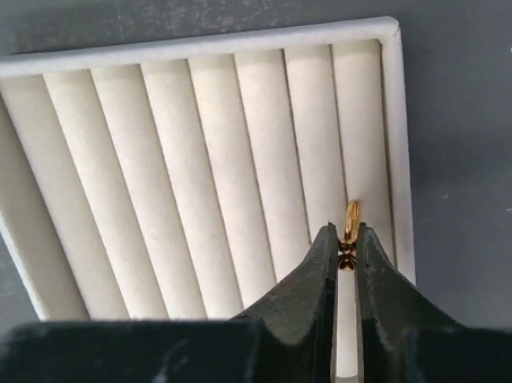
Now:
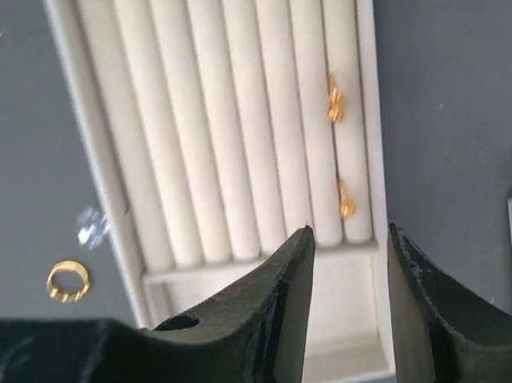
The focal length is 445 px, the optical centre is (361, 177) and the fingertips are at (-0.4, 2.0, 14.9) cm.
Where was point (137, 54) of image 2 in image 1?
[85, 153]
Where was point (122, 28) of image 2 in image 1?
[65, 123]
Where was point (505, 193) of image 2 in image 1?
out of view
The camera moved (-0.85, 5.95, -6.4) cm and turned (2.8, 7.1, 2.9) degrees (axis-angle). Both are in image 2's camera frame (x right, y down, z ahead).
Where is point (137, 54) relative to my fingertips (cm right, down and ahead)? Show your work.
In image 1: (85, 153)
Lens distortion: small
Without the rotation = (85, 153) rotated by (-2.8, -7.1, -2.9) degrees = (2, 190)
Disparity in y = 190 - 54 = 136 px
Pixels from centre = 190 - 177 = 13 px
Depth = (focal length · move down - pixels from centre · move ahead) / disparity = (445 · 5.95 - 13 · (-6.4)) / 136 = (2647.75 - (-83.2)) / 136 = 2730.95 / 136 = 20.1 cm
Right of the camera ≈ -10.3 cm
Down from the camera ≈ -5.6 cm
From the fingertips = (right, down, depth) - fingertips = (-10.3, -5.6, 20.1) - (-0.4, 2.0, 14.9) = (-9.9, -7.6, 5.2) cm
Between the fingers? no
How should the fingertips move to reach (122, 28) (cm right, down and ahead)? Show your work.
In image 1: (65, 123)
Lens distortion: small
Without the rotation = (65, 123) rotated by (-2.8, -7.1, -2.9) degrees = (-23, 159)
Disparity in x = -23 - 122 = -145 px
Pixels from centre = -23 - 361 = -384 px
Depth = (focal length · move right - pixels from centre · move ahead) / disparity = (445 · (-0.85) - (-384) · (-6.4)) / (-145) = (-378.25 - 2457.6) / (-145) = -2835.85 / (-145) = 19.6 cm
Right of the camera ≈ -10.7 cm
Down from the camera ≈ -6.7 cm
From the fingertips = (right, down, depth) - fingertips = (-10.7, -6.7, 19.6) - (-0.4, 2.0, 14.9) = (-10.3, -8.7, 4.7) cm
Between the fingers? no
